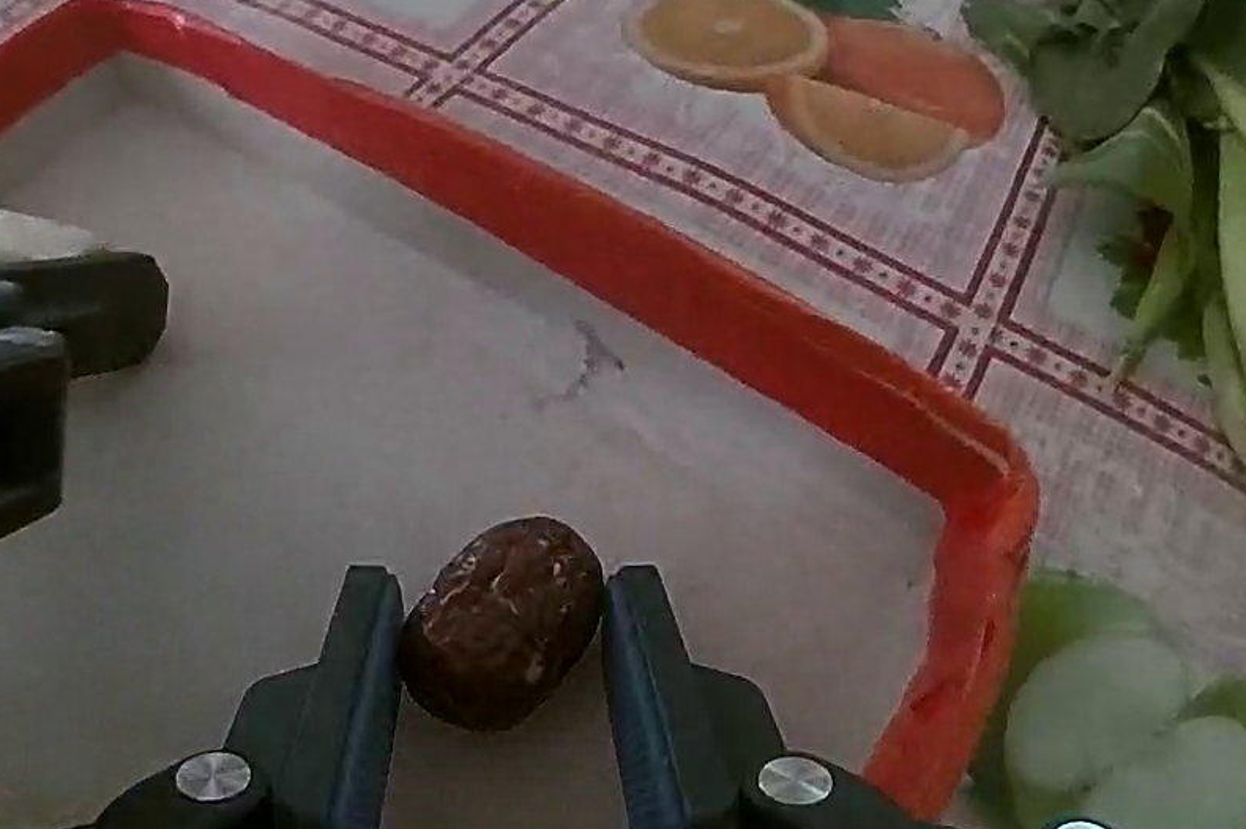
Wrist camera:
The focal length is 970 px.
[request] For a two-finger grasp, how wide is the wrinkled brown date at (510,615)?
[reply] 0.020 m
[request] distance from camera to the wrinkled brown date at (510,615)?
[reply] 0.112 m
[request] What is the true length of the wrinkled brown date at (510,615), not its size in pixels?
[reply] 0.029 m
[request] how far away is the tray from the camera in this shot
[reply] 0.159 m
